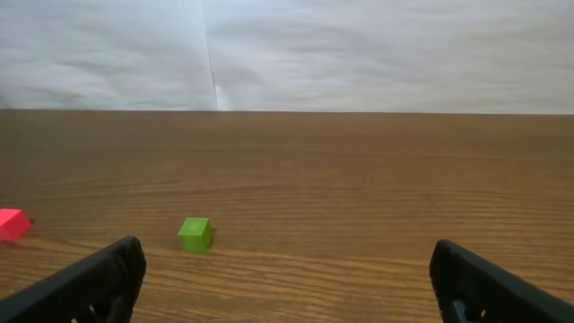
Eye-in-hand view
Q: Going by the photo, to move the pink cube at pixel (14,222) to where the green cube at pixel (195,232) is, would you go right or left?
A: Right.
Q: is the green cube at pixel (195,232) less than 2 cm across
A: No.
